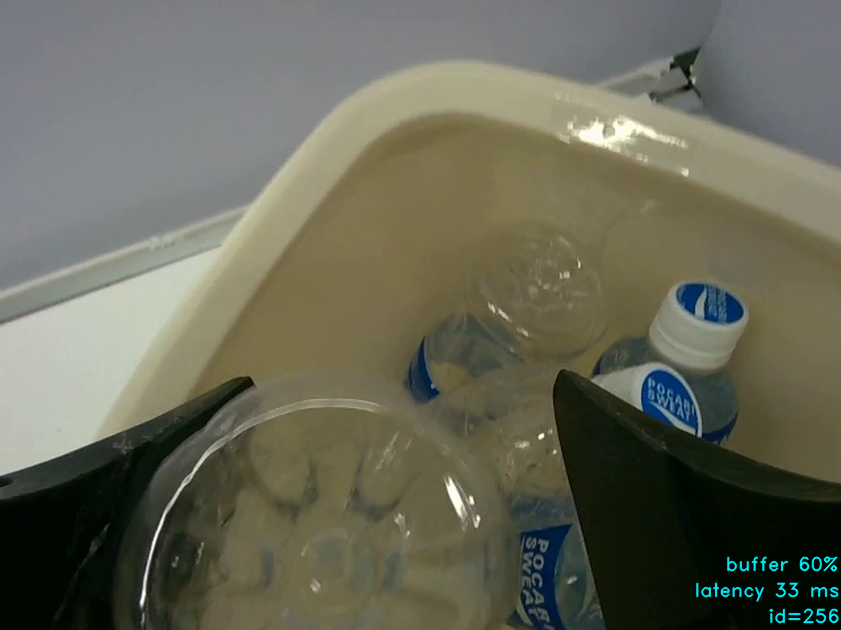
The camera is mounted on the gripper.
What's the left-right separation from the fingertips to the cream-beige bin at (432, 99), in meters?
right: 0.009
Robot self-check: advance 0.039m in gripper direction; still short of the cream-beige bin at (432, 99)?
yes
